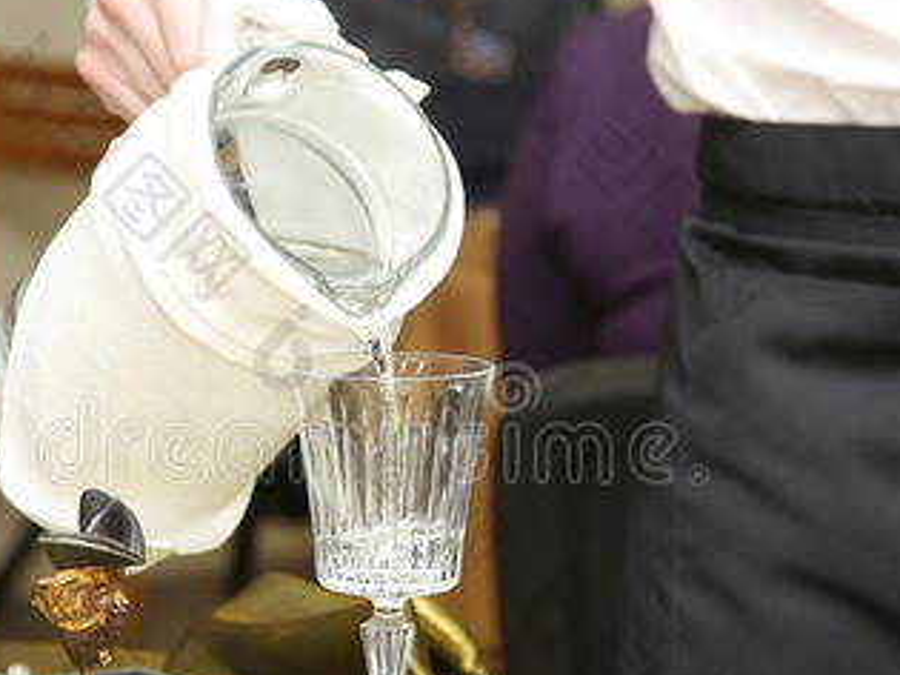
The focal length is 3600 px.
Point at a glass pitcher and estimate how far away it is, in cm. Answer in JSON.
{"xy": [215, 287], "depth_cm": 130.1}
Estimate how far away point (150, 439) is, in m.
1.369
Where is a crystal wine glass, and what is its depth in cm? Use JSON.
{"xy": [390, 556], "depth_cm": 139.5}
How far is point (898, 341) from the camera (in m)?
1.699
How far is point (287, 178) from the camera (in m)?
1.406
